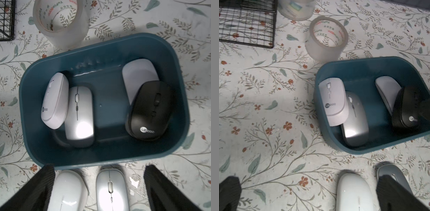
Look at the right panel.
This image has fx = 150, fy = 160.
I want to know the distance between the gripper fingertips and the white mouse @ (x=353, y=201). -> 181 millimetres
